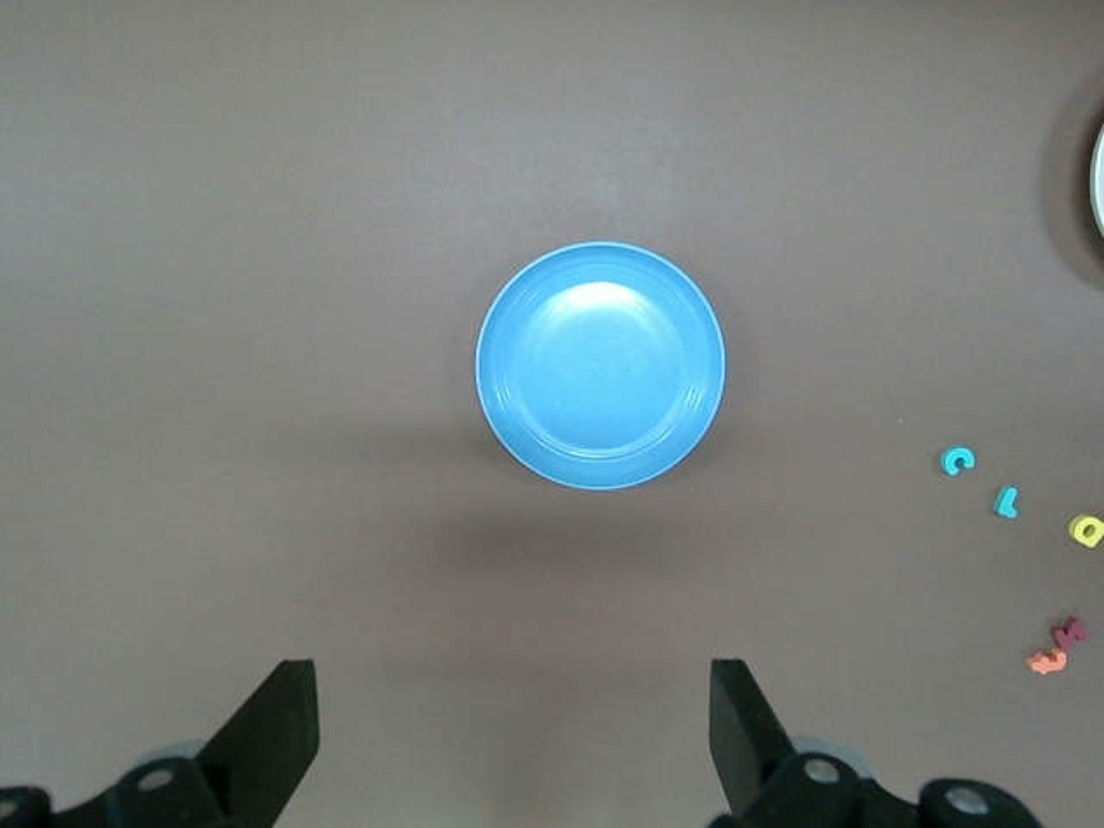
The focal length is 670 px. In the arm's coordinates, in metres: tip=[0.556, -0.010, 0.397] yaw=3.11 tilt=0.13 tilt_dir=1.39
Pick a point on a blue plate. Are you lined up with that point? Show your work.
Blue plate: at (599, 368)
Where the gripper would land: (553, 395)
Error right in the picture ≈ 0.038 m
Error up in the picture ≈ 0.021 m
Picture right, in the arm's axes = (cos(yaw), sin(yaw)) = (cos(3.11), sin(3.11)) = (-1.000, 0.032)
Picture up, in the arm's axes = (-sin(yaw), cos(yaw)) = (-0.032, -1.000)
Move = error right × picture right + error up × picture up = 0.038 × (-1.000, 0.032) + 0.021 × (-0.032, -1.000) = (-0.039, -0.020) m
Goal = tip + move = (0.556, -0.010) + (-0.039, -0.020) = (0.517, -0.030) m
Distance to move = √((-0.039)² + (-0.020)²) = 0.044 m
Lined up (within 0.02 m)? 0.044 ≥ 0.02, so no
